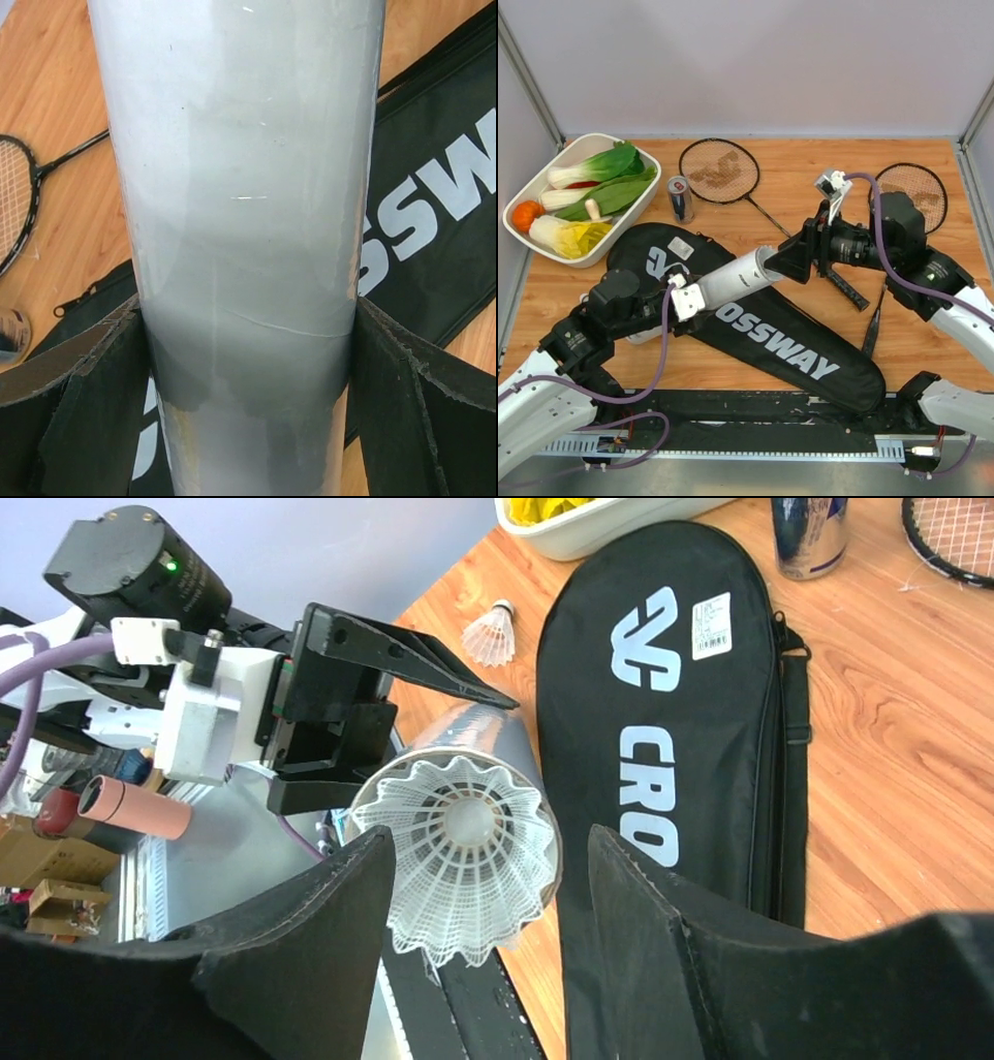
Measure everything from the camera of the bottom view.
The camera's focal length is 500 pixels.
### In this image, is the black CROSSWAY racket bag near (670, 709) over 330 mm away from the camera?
yes

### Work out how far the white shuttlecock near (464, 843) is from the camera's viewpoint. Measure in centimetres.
about 17.0 cm

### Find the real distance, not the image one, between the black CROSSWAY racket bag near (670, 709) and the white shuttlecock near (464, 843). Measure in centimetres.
about 33.8 cm

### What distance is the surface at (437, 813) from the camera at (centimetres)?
about 16.6 cm

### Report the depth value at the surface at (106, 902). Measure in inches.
about 101.6 in

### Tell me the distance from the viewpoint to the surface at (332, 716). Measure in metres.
about 0.282 m

